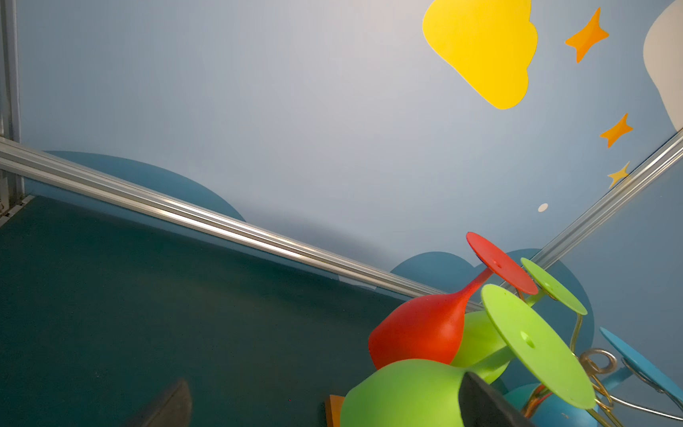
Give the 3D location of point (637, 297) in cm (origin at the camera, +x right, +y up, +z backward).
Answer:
(68.0, -18.3, -66.0)

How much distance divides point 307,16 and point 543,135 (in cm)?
51.5

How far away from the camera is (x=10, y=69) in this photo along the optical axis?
1.062 feet

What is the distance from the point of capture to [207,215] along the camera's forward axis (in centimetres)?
46.6

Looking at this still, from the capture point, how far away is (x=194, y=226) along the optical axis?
0.452 m

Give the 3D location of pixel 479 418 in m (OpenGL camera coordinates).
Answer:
(0.040, -0.056, -0.077)

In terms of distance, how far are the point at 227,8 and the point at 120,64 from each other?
0.526ft

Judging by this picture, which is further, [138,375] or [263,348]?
[263,348]

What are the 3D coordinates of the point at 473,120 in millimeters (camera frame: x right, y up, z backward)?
(245, 158, -535)

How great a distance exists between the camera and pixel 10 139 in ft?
1.167

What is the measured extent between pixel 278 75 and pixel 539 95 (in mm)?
476

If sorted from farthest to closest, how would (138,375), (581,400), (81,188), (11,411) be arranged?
(81,188) → (138,375) → (11,411) → (581,400)

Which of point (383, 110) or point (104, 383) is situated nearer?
point (104, 383)

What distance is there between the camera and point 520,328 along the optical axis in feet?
0.532

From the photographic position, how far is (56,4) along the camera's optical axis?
31.1 centimetres

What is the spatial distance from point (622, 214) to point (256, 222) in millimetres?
899

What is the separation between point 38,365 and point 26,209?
0.244 metres

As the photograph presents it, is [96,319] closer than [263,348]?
Yes

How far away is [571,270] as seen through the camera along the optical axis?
0.775 metres

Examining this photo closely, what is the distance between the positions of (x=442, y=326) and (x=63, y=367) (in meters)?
0.424

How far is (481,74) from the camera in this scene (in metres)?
0.489

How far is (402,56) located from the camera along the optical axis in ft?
1.449

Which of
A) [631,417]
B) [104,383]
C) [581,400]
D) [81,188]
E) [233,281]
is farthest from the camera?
[631,417]
